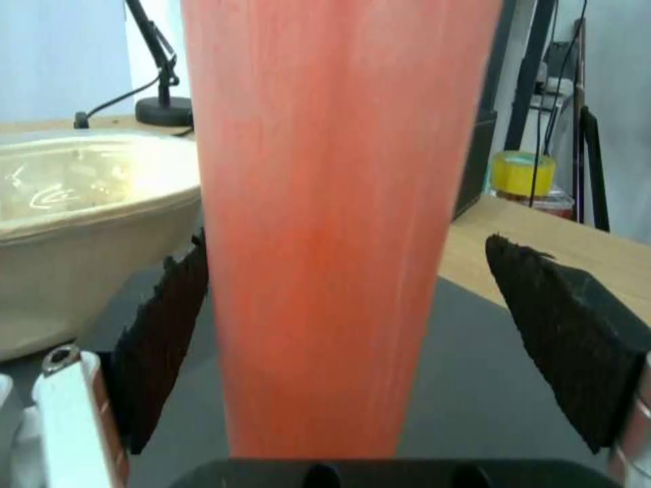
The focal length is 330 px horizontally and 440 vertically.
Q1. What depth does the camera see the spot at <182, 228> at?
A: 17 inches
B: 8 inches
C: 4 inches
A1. B: 8 inches

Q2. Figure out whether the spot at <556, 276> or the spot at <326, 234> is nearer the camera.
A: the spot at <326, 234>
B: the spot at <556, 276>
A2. A: the spot at <326, 234>

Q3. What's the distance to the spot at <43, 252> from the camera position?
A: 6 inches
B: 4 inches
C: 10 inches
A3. A: 6 inches

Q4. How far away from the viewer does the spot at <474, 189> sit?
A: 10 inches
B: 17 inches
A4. B: 17 inches

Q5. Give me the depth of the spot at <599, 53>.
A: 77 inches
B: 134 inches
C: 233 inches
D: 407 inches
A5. A: 77 inches

